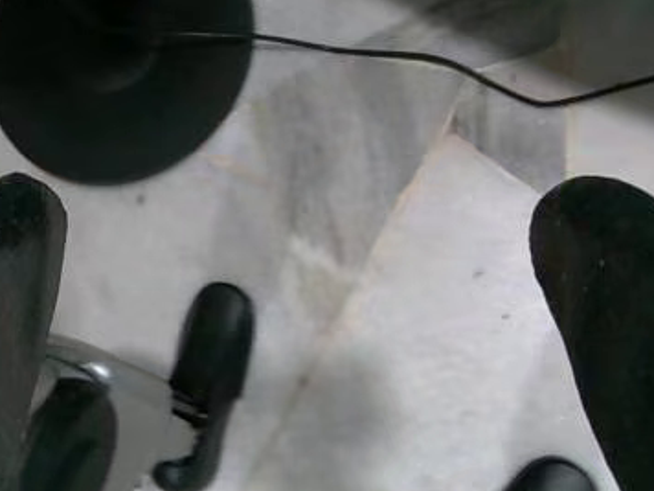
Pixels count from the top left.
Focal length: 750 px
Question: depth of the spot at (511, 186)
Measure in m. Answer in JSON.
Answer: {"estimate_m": 0.652}

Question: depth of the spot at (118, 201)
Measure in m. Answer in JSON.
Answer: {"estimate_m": 0.723}

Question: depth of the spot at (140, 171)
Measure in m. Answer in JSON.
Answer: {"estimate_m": 0.708}

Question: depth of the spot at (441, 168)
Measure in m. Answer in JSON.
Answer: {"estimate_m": 0.665}

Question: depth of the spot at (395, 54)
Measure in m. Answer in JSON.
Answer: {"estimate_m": 0.679}

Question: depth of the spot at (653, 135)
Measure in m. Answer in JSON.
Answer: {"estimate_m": 0.634}

